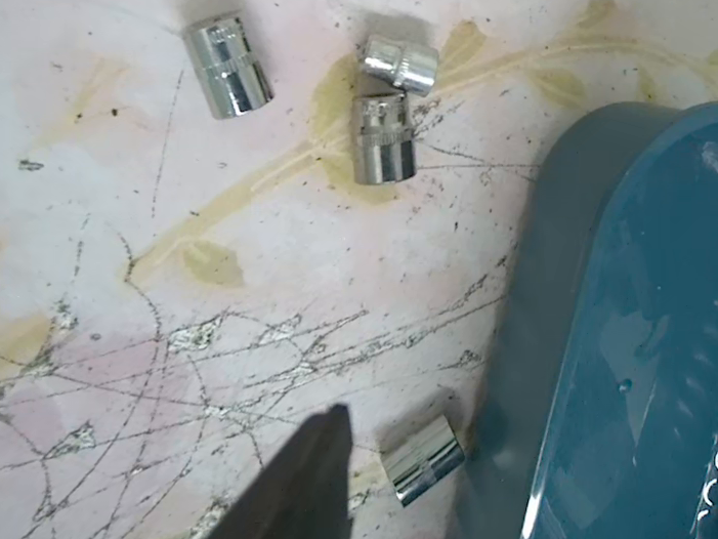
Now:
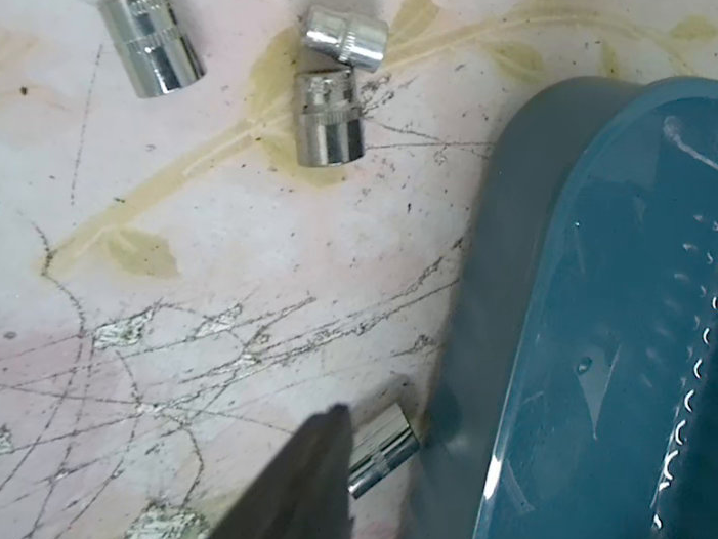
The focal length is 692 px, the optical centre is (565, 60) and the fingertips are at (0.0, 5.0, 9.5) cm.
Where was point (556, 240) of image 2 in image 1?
[598, 261]
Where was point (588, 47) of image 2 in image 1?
[626, 74]
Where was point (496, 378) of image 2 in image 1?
[539, 396]
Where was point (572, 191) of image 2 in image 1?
[612, 213]
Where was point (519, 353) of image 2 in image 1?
[562, 371]
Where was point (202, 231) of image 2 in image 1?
[266, 244]
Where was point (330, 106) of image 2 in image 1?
[385, 127]
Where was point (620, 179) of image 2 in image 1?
[659, 203]
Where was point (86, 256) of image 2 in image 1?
[164, 265]
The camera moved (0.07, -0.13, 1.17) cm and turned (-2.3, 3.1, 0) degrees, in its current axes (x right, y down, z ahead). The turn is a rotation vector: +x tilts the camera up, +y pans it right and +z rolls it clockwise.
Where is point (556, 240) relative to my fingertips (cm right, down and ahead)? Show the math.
In image 1: (598, 261)
Lens distortion: small
Without the rotation = (598, 261) rotated by (2.3, -3.1, 0) degrees = (560, 231)
Disparity in y = 231 - 240 = -9 px, too small to triangulate
Estimated depth: about 19.3 cm
Right of the camera: about -0.2 cm
Down from the camera: about 4.7 cm
From the fingertips = (right, down, depth) - fingertips = (-0.2, 4.7, 19.3) - (0.0, 5.0, 9.5) = (-0.2, -0.3, 9.8) cm
Would closing now pinch that exact spot? no
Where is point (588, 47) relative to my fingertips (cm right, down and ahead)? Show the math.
In image 1: (626, 74)
Lens distortion: small
Without the rotation = (626, 74) rotated by (2.3, -3.1, 0) degrees = (588, 46)
Disparity in y = 46 - 47 = -1 px, too small to triangulate
Estimated depth: about 27.1 cm
Right of the camera = (x - centre x) * depth / focal length = (588 - 565) * 27.1 / 692 = 0.9 cm
Down from the camera = (y - centre y) * depth / focal length = (47 - 60) * 27.1 / 692 = -0.5 cm
From the fingertips = (right, down, depth) - fingertips = (0.9, -0.5, 27.1) - (0.0, 5.0, 9.5) = (0.9, -5.5, 17.6) cm
Would closing now pinch that exact spot? no
